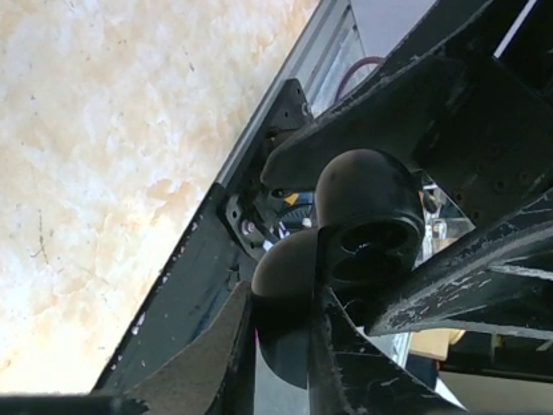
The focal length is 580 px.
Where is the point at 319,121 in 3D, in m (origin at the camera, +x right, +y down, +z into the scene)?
(0.013, -0.026, 0.177)

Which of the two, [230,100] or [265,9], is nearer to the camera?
[230,100]

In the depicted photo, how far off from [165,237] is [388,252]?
0.32 m

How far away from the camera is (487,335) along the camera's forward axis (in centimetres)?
415.7

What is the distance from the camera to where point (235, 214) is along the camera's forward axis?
0.50 meters

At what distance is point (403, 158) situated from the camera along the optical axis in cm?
20.2

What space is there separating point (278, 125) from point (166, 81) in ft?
0.53

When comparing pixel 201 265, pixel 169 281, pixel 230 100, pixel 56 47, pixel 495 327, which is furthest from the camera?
pixel 230 100

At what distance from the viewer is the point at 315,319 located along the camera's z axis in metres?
0.12

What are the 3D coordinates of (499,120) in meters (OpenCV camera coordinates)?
(0.073, -0.029, 0.189)

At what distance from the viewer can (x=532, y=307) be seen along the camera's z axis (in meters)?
0.18

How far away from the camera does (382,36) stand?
791 mm

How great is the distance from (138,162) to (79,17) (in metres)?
0.10

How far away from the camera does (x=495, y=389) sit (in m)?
4.17

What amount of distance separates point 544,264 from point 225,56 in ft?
1.30

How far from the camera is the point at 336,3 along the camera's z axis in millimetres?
729

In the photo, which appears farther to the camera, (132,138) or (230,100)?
(230,100)

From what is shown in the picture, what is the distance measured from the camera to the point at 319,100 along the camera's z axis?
2.216 ft

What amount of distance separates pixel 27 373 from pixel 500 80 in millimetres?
288

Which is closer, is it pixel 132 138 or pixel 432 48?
pixel 432 48

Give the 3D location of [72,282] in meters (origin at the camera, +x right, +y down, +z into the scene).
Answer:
(-0.126, 0.047, 0.355)

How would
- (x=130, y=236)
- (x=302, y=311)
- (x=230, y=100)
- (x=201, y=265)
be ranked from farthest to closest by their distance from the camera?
(x=230, y=100) > (x=201, y=265) > (x=130, y=236) > (x=302, y=311)

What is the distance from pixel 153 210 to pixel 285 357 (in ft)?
1.01
